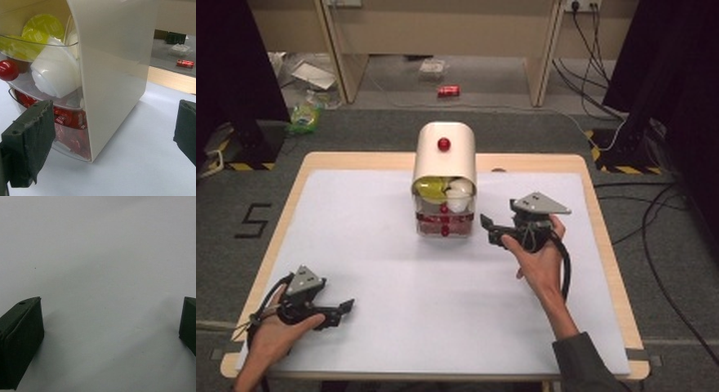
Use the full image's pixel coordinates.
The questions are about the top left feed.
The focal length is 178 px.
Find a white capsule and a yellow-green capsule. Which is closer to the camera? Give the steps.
White capsule: at (57, 75), depth ≈ 14.3 cm
Yellow-green capsule: at (42, 24), depth ≈ 20.9 cm
Compare the depths: 14.3 < 20.9
Closer: white capsule
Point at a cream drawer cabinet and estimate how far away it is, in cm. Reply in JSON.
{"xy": [111, 61], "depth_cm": 16.0}
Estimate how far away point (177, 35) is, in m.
2.030
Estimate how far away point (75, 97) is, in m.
0.155
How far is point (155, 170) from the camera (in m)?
0.216
